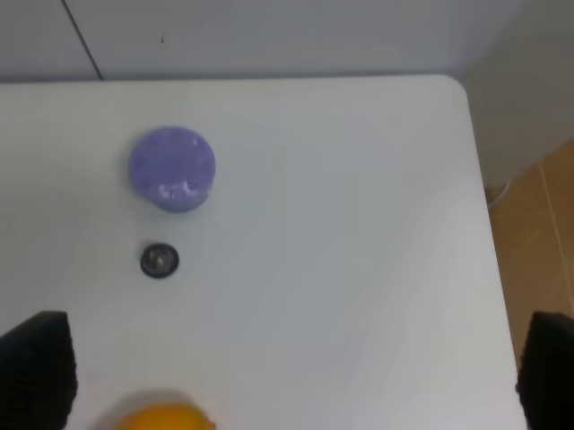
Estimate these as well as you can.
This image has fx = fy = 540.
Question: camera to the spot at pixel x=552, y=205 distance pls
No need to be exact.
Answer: Roughly 1.38 m from the viewpoint.

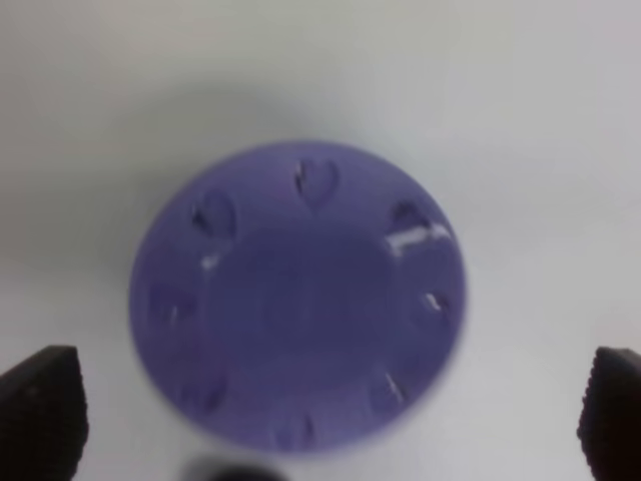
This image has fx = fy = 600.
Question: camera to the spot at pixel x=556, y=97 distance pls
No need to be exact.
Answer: Roughly 0.19 m from the viewpoint.

